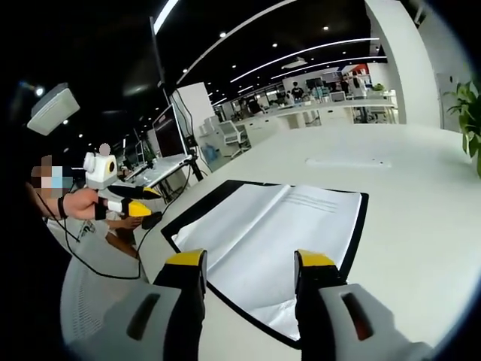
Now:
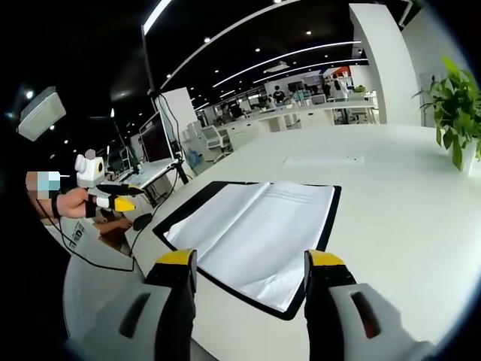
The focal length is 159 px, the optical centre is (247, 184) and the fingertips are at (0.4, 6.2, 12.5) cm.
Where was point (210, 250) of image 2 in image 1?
[221, 261]
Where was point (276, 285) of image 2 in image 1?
[291, 311]
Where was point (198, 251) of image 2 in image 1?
[208, 254]
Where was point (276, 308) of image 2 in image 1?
[288, 337]
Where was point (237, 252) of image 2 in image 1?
[251, 266]
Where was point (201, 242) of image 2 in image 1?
[211, 249]
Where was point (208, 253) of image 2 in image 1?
[219, 263]
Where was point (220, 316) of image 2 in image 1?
[227, 339]
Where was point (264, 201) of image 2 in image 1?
[284, 207]
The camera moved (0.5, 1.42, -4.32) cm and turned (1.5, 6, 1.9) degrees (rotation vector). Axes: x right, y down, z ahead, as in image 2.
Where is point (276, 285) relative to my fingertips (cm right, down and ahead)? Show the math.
Match in image 1: (291, 311)
Lens distortion: too large to triangulate
Depth by eye ≈ 18.3 cm
Right of the camera ≈ 4.0 cm
Down from the camera ≈ 13.8 cm
From the fingertips = (right, down, depth) - fingertips = (4.0, 13.8, 18.3) - (0.4, 6.2, 12.5) = (3.6, 7.6, 5.8) cm
If I closed now, would that point be between the fingertips? no
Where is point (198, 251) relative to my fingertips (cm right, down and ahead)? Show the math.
Match in image 1: (208, 254)
Lens distortion: too large to triangulate
Depth by eye ≈ 29.9 cm
Right of the camera ≈ -10.3 cm
Down from the camera ≈ 14.0 cm
From the fingertips = (right, down, depth) - fingertips = (-10.3, 14.0, 29.9) - (0.4, 6.2, 12.5) = (-10.7, 7.8, 17.4) cm
If I closed now, would that point be between the fingertips? no
